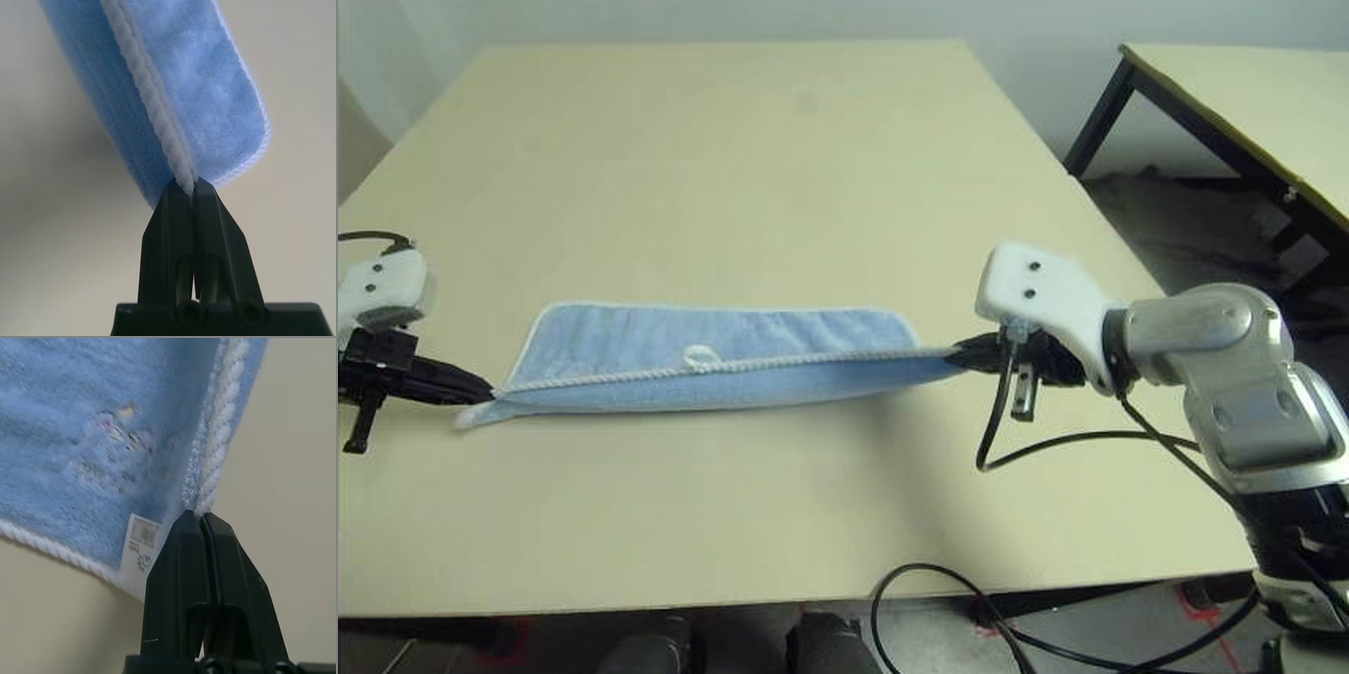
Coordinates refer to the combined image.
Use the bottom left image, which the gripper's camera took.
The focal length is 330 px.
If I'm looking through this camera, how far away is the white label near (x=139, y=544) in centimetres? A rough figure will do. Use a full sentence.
The distance between the lens and the white label near (x=139, y=544) is 17 centimeters.
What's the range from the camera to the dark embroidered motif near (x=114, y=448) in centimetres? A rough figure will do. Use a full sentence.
From the lens, the dark embroidered motif near (x=114, y=448) is about 18 centimeters away.
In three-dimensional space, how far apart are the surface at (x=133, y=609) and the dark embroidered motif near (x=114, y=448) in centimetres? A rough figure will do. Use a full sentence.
The segment joining the surface at (x=133, y=609) and the dark embroidered motif near (x=114, y=448) has a length of 9 centimeters.
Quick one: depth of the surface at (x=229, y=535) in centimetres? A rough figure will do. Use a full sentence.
Seen from the camera, the surface at (x=229, y=535) lies at a depth of 10 centimeters.
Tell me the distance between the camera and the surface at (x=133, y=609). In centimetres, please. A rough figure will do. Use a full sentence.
From where the picture was taken, the surface at (x=133, y=609) is about 18 centimeters away.
